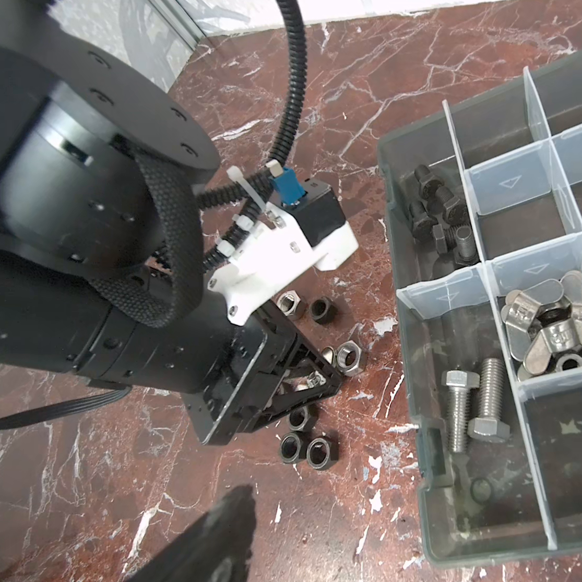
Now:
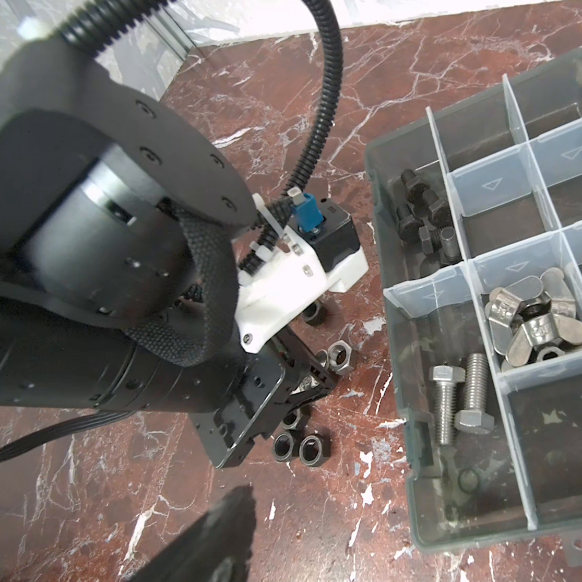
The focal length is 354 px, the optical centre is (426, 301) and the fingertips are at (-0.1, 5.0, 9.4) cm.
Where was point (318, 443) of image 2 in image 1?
[325, 446]
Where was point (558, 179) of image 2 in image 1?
[579, 178]
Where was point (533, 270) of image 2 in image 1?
[553, 273]
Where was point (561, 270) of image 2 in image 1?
out of view
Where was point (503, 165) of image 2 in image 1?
[522, 162]
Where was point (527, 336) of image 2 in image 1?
[546, 343]
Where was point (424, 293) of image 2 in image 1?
[437, 294]
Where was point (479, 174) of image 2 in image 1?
[498, 171]
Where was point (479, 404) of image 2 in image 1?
[494, 412]
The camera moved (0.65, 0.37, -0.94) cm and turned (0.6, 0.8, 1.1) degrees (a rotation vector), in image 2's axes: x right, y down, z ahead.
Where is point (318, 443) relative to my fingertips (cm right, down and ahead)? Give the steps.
In image 1: (325, 446)
Lens distortion: small
Without the rotation = (325, 446) rotated by (-0.6, -0.8, -1.1) degrees = (322, 453)
Disparity in y = 453 − 443 = 10 px
Pixels from centre = 453 − 301 = 152 px
Depth = (focal length × move down − pixels from centre × move ahead) ÷ disparity = (354 × 0.37 − 152 × (-0.94)) ÷ 10 = (130.98 − (-142.88)) ÷ 10 = 273.86 ÷ 10 = 27.4 cm
Right of the camera ≈ -8.3 cm
Down from the camera ≈ 10.3 cm
From the fingertips = (right, down, depth) − fingertips = (-8.3, 10.3, 27.4) − (-0.1, 5.0, 9.4) = (-8.2, 5.3, 18.0) cm
Would the fingertips close on that exact spot? no
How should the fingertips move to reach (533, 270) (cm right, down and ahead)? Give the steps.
In image 1: (553, 273)
Lens distortion: small
Without the rotation = (553, 273) rotated by (-0.6, -0.8, -1.1) degrees = (547, 274)
Disparity in x = 547 − 533 = 14 px
Pixels from centre = 547 − 426 = 121 px
Depth = (focal length × move right − pixels from centre × move ahead) ÷ disparity = (354 × 0.65 − 121 × (-0.94)) ÷ 14 = (230.1 − (-113.74)) ÷ 14 = 343.84 ÷ 14 = 24.6 cm
Right of the camera ≈ 7.5 cm
Down from the camera ≈ -2.0 cm
From the fingertips = (right, down, depth) − fingertips = (7.5, -2.0, 24.6) − (-0.1, 5.0, 9.4) = (7.6, -7.0, 15.2) cm
Would the fingertips close on that exact spot? no
